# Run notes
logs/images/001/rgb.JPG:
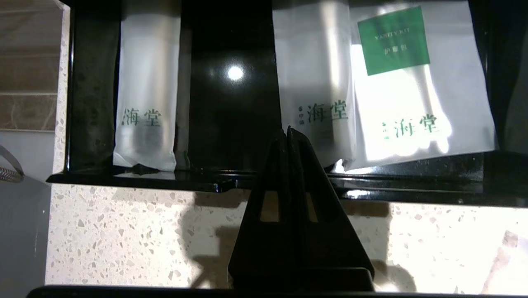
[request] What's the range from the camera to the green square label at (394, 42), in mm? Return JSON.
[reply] {"estimate_mm": 128}
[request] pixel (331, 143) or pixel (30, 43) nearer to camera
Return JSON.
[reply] {"estimate": "pixel (331, 143)"}
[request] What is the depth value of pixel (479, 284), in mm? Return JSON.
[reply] {"estimate_mm": 138}
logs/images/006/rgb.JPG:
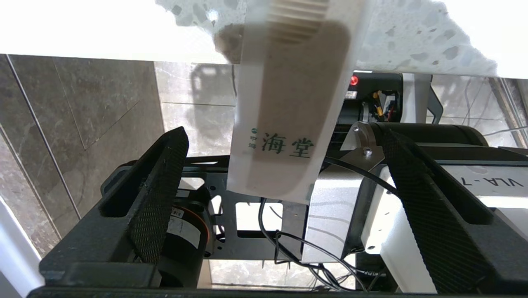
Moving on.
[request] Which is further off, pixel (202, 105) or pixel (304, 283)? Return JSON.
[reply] {"estimate": "pixel (304, 283)"}
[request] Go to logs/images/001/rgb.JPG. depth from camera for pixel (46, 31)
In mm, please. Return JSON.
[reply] {"estimate_mm": 498}
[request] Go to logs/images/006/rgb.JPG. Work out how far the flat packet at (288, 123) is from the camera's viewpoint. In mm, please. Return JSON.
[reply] {"estimate_mm": 103}
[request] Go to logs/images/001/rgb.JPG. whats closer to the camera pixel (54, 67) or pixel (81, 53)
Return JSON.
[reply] {"estimate": "pixel (81, 53)"}
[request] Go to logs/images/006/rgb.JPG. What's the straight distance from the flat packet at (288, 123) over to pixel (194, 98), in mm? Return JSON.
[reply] {"estimate_mm": 992}
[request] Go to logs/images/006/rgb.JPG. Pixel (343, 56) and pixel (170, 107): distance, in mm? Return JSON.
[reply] {"estimate_mm": 1055}
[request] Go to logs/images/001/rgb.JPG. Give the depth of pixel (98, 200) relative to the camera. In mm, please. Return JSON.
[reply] {"estimate_mm": 181}
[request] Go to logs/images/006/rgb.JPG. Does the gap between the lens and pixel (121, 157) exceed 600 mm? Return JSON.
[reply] {"estimate": true}
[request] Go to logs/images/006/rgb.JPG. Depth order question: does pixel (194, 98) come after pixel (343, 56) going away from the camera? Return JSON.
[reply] {"estimate": true}
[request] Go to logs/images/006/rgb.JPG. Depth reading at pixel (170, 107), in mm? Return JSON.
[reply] {"estimate_mm": 1056}
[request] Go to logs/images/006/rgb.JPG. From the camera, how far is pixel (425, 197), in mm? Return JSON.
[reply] {"estimate_mm": 92}
